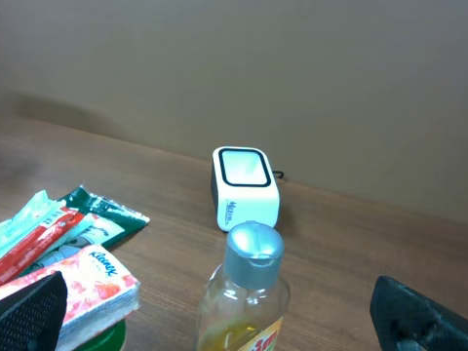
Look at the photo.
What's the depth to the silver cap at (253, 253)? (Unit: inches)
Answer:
6.5 inches.
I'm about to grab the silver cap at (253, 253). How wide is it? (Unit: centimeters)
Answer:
3.0 centimeters.
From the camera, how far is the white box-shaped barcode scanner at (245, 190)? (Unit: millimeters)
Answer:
446 millimeters.
